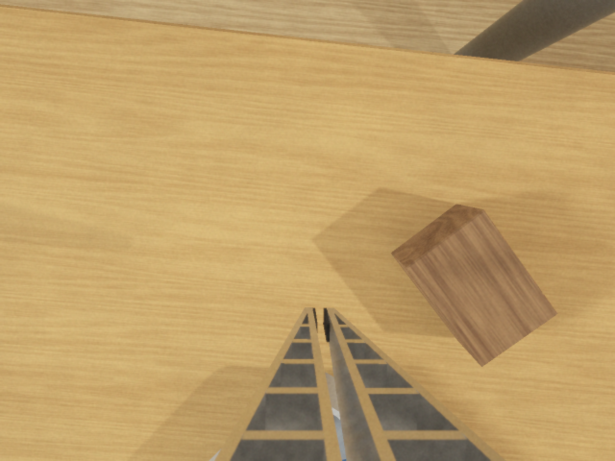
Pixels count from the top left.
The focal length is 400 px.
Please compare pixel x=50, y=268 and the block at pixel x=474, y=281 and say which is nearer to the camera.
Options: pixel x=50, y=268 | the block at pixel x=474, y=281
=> the block at pixel x=474, y=281
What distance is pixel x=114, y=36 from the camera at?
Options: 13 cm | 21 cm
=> 21 cm
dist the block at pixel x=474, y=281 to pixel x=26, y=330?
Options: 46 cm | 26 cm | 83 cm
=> 26 cm
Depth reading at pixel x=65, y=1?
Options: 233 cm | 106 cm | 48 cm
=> 106 cm
